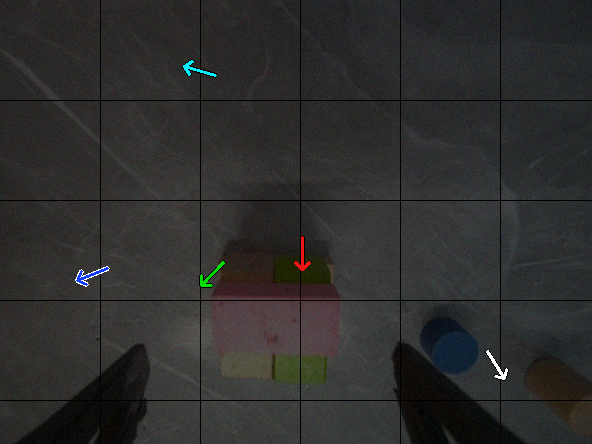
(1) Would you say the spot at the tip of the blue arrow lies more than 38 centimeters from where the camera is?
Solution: no
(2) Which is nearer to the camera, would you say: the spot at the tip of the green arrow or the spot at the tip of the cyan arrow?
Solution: the spot at the tip of the cyan arrow
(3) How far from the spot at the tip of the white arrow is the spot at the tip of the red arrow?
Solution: about 18 centimeters
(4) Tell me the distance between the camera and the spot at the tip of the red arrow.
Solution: about 14 centimeters
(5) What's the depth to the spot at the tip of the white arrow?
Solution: about 20 centimeters
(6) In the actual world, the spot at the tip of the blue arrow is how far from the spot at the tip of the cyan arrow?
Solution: about 16 centimeters
